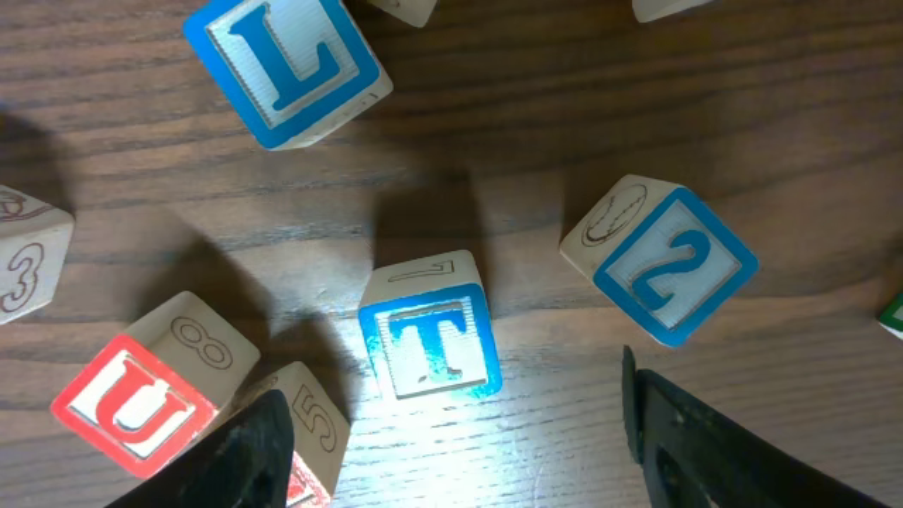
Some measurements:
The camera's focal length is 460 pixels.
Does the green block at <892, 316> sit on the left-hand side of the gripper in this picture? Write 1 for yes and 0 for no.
0

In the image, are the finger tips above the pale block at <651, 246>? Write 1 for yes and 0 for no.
0

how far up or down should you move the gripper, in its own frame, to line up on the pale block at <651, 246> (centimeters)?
2.9cm up

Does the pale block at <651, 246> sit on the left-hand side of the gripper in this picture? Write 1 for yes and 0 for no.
0

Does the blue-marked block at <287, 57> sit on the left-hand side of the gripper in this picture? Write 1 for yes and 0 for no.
1

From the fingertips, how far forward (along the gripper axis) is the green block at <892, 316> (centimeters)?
around 4.9cm

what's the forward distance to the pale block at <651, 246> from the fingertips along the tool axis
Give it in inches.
around 1.0in

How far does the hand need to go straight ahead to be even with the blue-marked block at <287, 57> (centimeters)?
around 2.9cm

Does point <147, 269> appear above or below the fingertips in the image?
above

